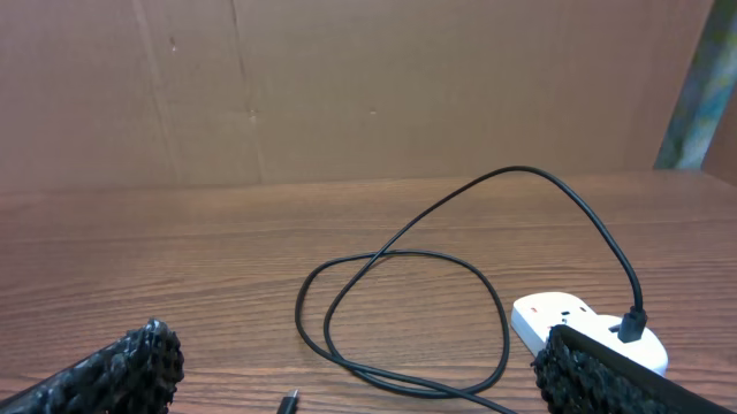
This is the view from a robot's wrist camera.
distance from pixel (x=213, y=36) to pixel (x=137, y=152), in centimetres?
Roughly 23.6 cm.
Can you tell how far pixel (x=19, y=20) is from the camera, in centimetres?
53.2 cm, roughly.
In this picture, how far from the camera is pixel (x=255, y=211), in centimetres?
The camera is 55.4 cm from pixel (x=255, y=211).
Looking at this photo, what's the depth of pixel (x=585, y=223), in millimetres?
About 493 mm from the camera.
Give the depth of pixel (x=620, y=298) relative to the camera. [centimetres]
About 36.6 cm from the camera.
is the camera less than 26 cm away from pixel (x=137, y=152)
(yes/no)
no
